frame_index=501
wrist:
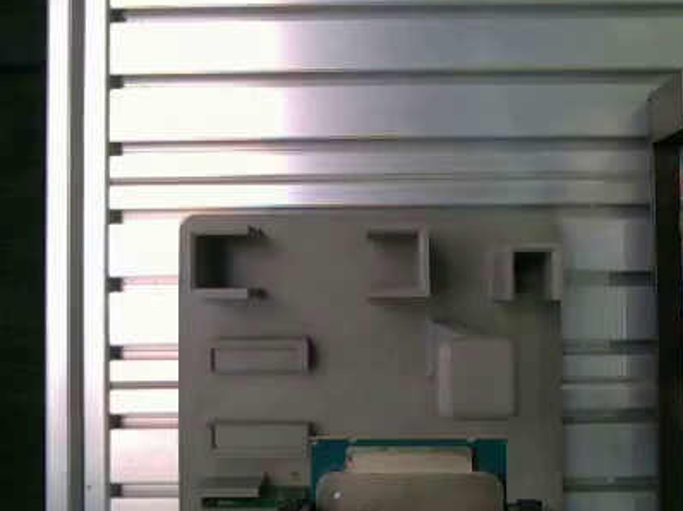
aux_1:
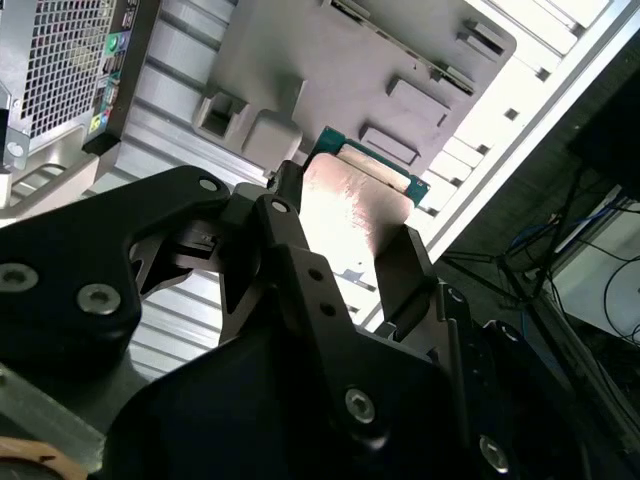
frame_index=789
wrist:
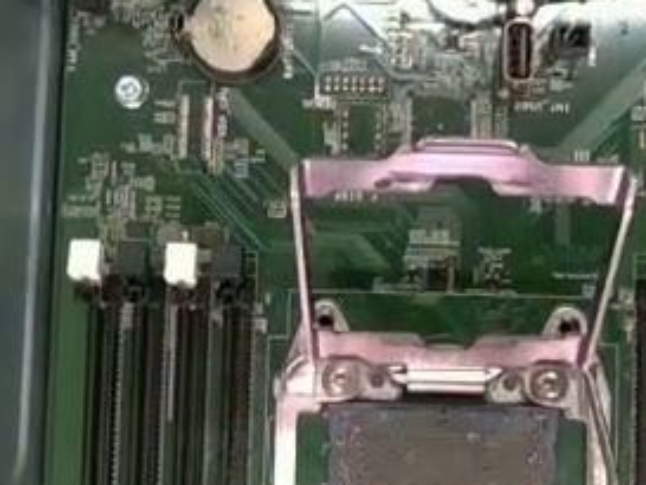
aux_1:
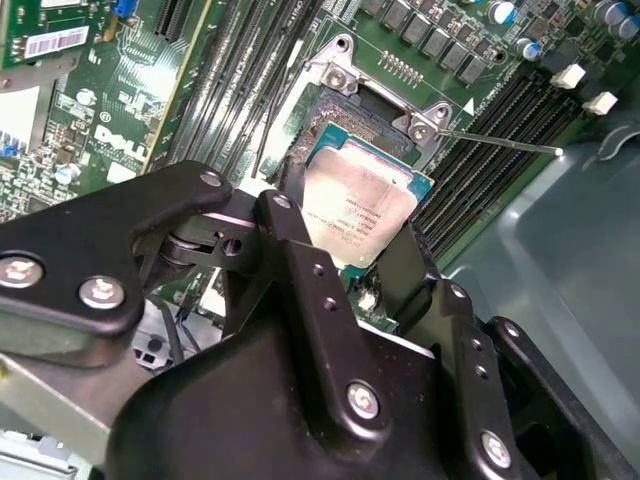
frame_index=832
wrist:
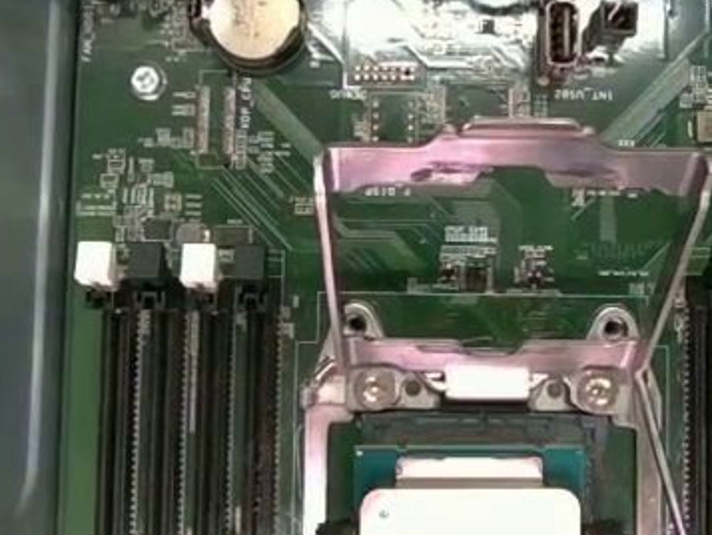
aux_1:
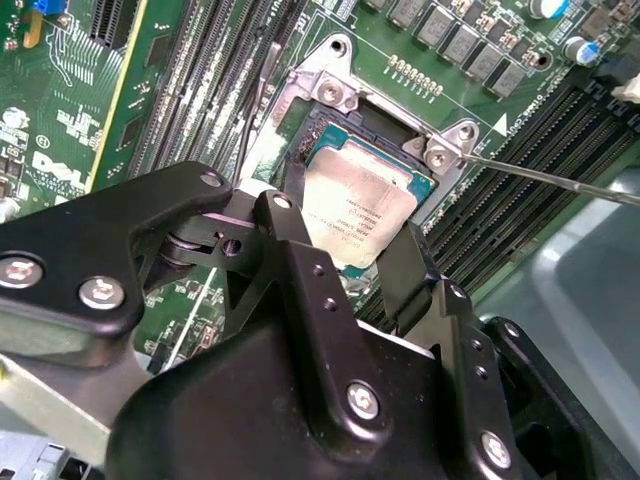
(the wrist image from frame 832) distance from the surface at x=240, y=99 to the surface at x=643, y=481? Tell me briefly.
4.7 inches
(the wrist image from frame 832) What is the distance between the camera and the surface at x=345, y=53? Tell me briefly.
Roughly 6.8 inches.
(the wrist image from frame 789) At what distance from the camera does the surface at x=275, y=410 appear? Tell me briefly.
The surface at x=275, y=410 sits about 8.5 inches away.
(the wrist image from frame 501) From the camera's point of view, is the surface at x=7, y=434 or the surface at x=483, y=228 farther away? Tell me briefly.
I think the surface at x=7, y=434.
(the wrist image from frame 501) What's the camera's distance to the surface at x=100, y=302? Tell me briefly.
Close to 15.8 inches.
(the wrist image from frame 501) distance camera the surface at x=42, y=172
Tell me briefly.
Estimated at 49.3 inches.
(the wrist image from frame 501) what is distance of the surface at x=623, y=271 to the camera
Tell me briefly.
Close to 15.3 inches.
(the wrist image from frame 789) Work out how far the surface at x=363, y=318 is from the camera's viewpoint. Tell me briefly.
Looks like 8.5 inches.
